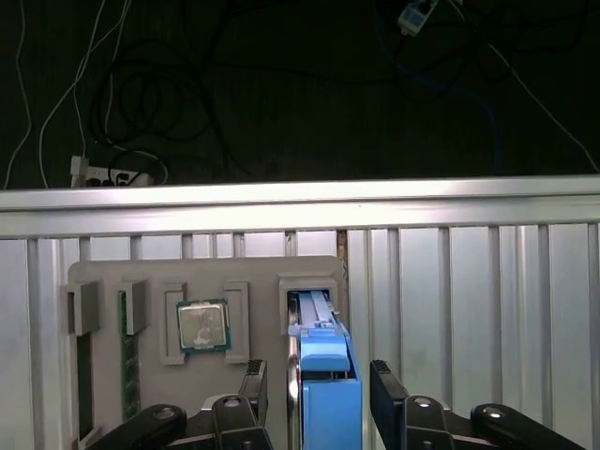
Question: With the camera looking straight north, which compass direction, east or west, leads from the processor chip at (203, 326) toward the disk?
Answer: east

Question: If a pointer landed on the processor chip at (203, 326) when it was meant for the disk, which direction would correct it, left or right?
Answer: right

